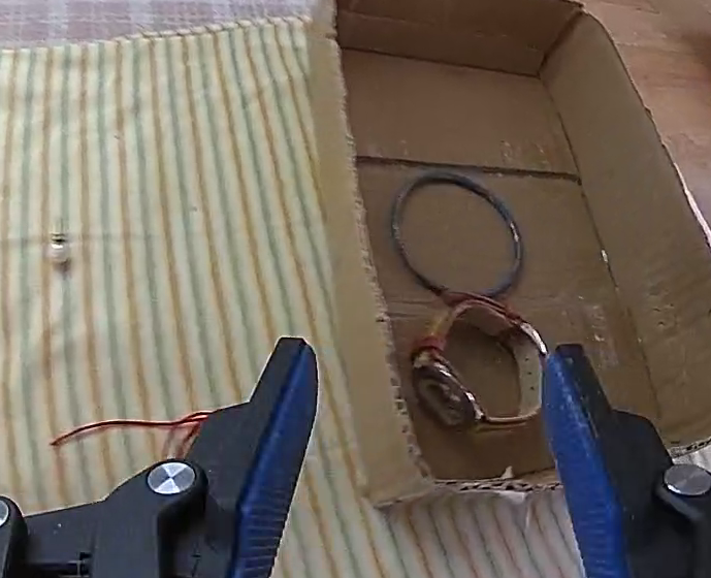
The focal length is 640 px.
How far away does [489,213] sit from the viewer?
319mm

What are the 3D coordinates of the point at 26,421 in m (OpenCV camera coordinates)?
(-0.124, 0.053, 0.213)

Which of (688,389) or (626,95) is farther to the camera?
(626,95)

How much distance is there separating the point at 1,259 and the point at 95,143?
0.07 metres

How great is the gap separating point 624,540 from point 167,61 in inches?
11.99

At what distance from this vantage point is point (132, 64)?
0.29 meters

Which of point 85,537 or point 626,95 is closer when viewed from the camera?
point 85,537

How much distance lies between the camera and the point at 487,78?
0.36 meters

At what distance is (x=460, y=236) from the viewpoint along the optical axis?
30.7 cm

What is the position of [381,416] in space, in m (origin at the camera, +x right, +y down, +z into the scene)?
(0.008, 0.044, 0.217)

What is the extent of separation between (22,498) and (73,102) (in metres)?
0.18

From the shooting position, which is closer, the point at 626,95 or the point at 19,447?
the point at 19,447

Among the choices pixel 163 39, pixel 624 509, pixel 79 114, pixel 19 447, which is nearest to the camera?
pixel 624 509

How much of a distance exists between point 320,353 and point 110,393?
0.09 m

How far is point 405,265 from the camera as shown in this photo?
291 mm

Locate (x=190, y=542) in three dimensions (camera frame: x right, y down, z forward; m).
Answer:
(-0.022, 0.033, 0.075)

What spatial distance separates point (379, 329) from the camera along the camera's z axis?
20.8cm

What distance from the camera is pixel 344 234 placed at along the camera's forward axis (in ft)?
0.82

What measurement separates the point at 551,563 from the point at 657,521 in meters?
0.20

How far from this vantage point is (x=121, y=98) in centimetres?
28.6

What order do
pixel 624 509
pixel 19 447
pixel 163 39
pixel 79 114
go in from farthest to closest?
pixel 163 39, pixel 79 114, pixel 19 447, pixel 624 509

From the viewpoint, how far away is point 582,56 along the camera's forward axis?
0.34 m

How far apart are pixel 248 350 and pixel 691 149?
99.3cm
